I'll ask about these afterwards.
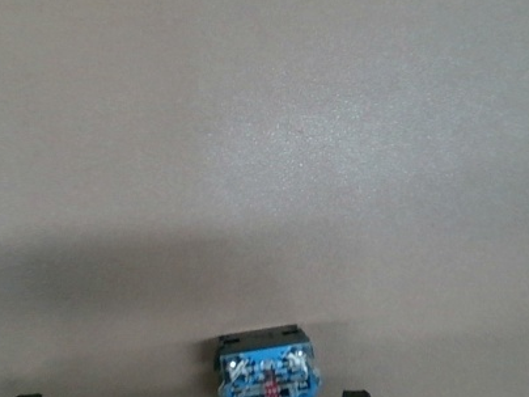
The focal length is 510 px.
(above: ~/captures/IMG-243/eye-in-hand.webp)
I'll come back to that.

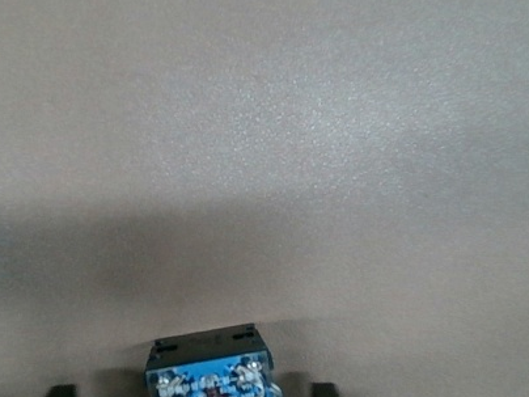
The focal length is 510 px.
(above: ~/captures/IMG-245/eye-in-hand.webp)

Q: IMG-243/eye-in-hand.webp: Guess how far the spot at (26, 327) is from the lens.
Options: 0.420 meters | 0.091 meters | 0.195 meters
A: 0.195 meters
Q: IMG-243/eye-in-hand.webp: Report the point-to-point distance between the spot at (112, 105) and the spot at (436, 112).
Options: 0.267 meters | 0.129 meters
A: 0.129 meters
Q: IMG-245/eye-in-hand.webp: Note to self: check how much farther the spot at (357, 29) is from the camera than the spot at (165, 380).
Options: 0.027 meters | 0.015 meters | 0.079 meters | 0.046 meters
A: 0.027 meters
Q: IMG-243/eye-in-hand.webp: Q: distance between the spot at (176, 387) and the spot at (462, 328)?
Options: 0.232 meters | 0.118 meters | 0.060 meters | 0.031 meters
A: 0.118 meters
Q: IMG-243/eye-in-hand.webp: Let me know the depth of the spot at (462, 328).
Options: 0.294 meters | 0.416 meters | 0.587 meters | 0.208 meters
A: 0.208 meters
